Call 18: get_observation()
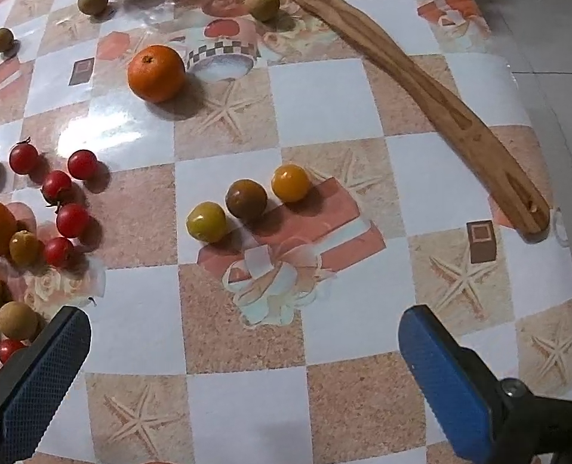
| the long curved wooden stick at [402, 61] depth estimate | 21.9cm |
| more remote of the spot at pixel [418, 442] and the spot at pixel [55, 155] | the spot at pixel [55, 155] |
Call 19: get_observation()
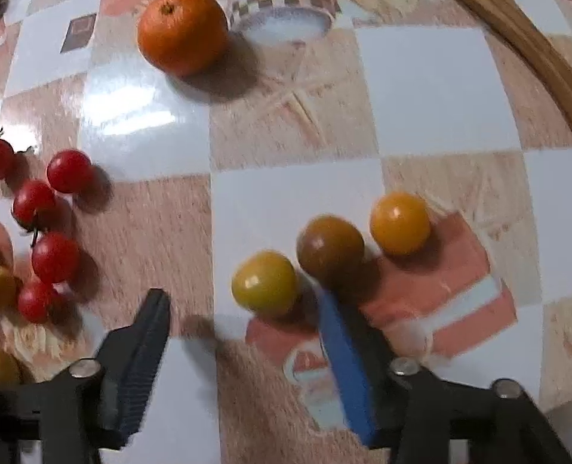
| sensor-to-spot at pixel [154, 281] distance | 13.5cm |
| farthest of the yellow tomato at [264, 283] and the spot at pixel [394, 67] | the spot at pixel [394, 67] |
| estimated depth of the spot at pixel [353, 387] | 8.2cm |
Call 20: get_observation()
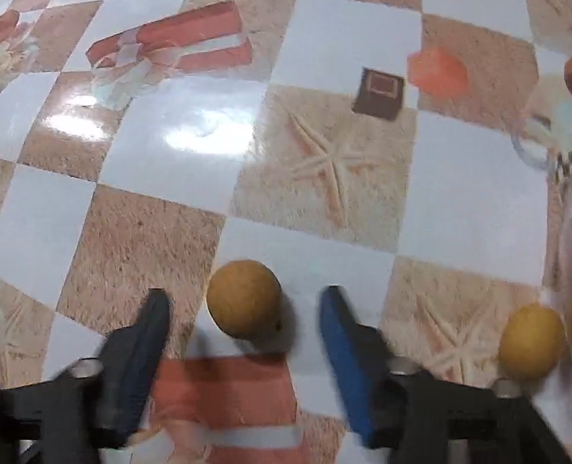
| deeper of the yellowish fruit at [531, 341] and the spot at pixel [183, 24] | the spot at pixel [183, 24] |
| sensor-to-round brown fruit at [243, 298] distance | 11.2cm |
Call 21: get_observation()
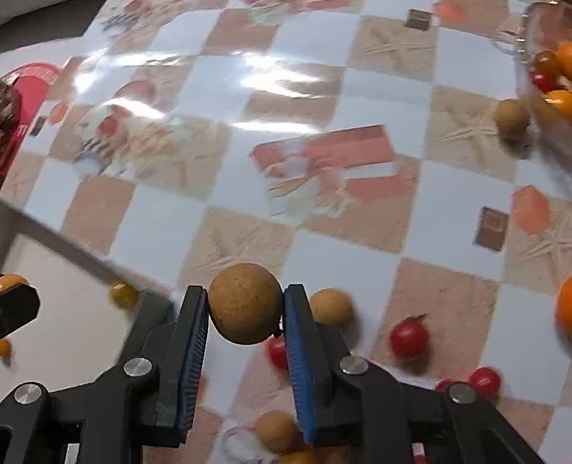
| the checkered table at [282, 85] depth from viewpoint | 25.9cm |
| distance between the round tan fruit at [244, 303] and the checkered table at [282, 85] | 19.9cm |
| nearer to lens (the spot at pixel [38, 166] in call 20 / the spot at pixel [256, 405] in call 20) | the spot at pixel [256, 405] in call 20 |
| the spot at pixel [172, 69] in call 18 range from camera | 20.3cm |
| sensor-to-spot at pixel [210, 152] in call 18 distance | 21.8cm |
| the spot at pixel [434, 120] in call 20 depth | 14.0cm |
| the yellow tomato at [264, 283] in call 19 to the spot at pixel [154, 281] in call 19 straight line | 4.9cm |
